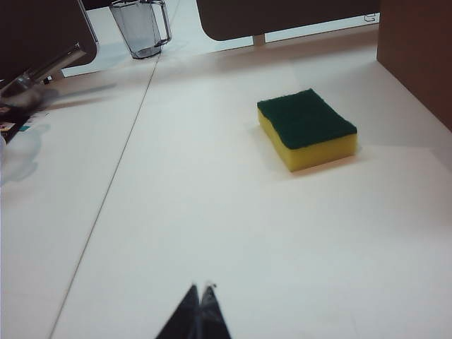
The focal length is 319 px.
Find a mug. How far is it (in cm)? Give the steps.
Pixel: (142, 27)
Endpoints: (120, 32), (168, 20)
Apparent size = sqrt((168 - 120)^2 + (32 - 20)^2) = 49 px
Actual size: about 9.8 cm
Depth = focal length * actual size / apparent size = 319 * 9.8 / 49 = 63.8 cm
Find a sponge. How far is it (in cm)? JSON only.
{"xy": [308, 128], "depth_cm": 31.7}
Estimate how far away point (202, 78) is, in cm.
53.2
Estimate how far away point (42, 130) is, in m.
0.469
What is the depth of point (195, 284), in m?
0.232
